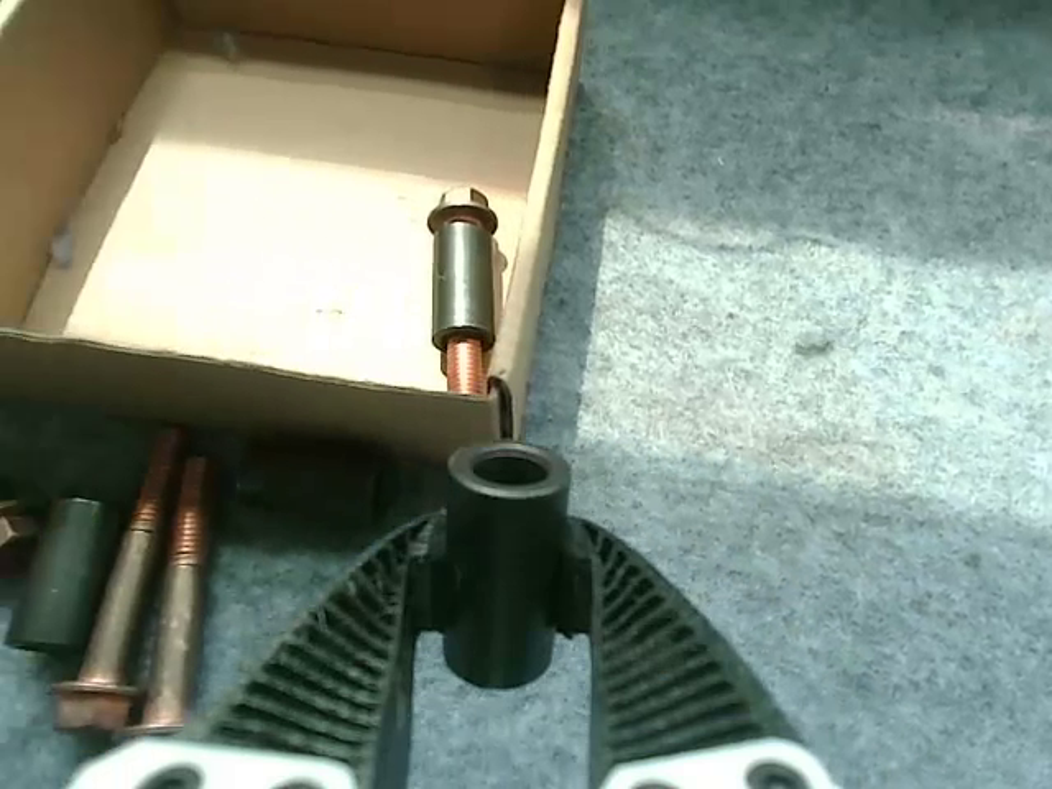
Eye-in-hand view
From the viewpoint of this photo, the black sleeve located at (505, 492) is 10 cm away.
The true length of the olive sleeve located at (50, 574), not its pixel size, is 3 cm.
